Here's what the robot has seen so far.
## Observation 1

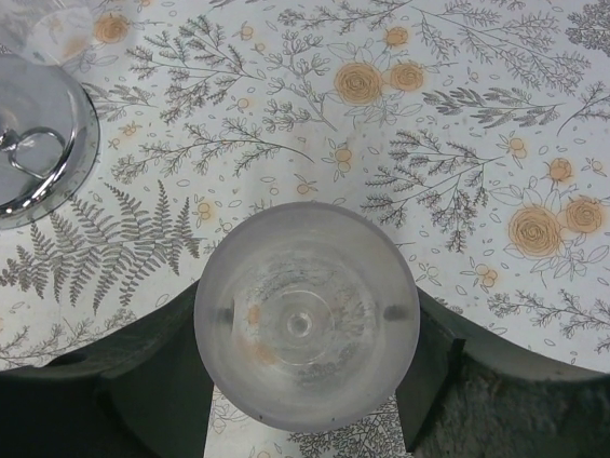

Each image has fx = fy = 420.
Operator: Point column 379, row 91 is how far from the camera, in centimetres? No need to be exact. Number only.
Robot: 35
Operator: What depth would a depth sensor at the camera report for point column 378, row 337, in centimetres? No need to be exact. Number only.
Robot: 11
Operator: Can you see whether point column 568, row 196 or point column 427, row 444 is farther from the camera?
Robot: point column 568, row 196
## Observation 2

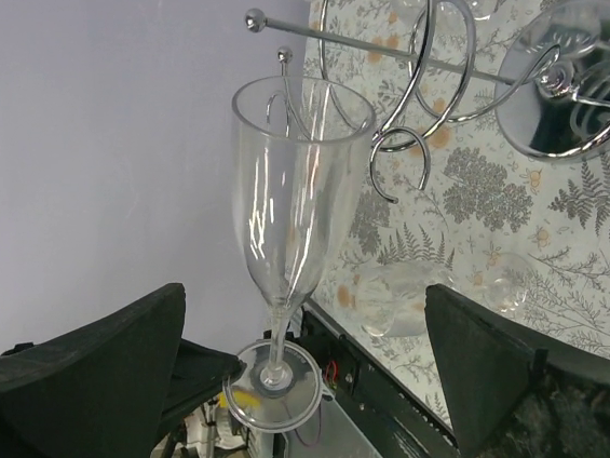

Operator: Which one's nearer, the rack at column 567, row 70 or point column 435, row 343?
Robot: point column 435, row 343
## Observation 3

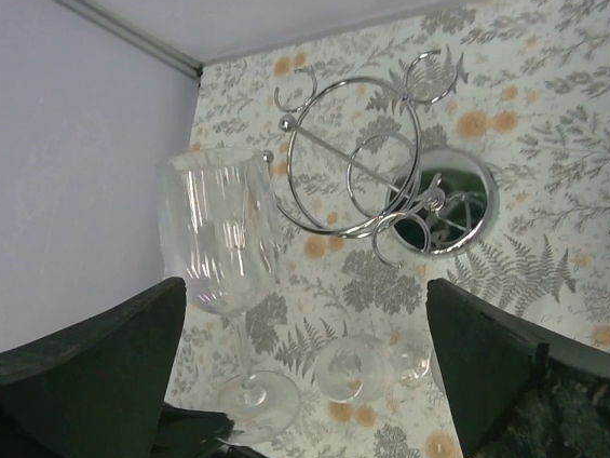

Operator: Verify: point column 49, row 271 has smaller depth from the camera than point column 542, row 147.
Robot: no
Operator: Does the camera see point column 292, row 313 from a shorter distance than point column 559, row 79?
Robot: no
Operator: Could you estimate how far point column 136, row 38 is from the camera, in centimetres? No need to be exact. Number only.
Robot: 86
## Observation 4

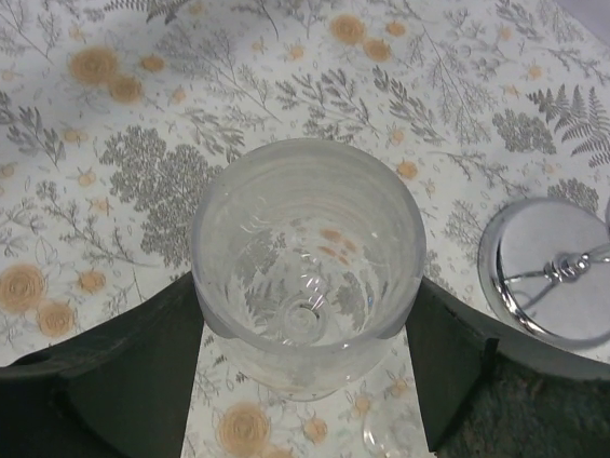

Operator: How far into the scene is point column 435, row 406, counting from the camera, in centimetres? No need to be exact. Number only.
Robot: 11
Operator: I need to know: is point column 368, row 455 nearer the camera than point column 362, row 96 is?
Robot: yes
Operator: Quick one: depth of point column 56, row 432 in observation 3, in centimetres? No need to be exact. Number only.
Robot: 7
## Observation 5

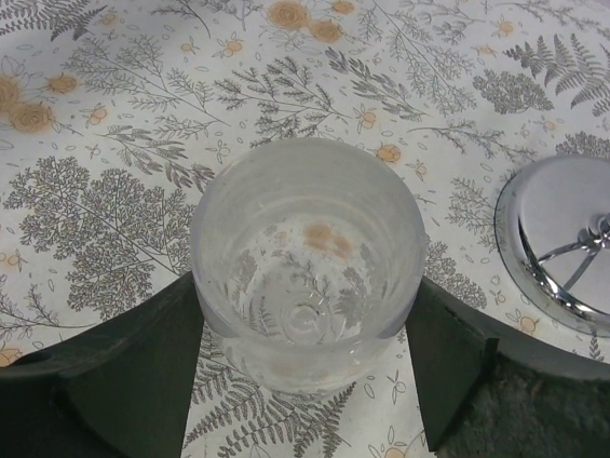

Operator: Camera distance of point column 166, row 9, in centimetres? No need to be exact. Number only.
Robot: 39
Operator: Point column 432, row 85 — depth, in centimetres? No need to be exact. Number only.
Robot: 38
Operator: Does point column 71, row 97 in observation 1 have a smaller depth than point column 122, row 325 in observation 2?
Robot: no
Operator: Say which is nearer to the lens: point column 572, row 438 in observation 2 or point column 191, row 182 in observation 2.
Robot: point column 572, row 438 in observation 2
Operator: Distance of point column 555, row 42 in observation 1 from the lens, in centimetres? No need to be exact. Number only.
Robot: 36
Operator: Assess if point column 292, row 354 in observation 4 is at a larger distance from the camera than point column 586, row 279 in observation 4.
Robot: no
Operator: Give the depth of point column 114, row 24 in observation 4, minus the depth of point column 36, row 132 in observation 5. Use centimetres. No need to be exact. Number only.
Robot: 10
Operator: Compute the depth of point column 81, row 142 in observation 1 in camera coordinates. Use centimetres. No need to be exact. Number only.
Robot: 33
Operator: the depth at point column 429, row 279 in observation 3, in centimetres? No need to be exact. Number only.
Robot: 55
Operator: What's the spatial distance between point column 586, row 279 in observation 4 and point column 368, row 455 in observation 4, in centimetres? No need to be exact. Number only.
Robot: 25
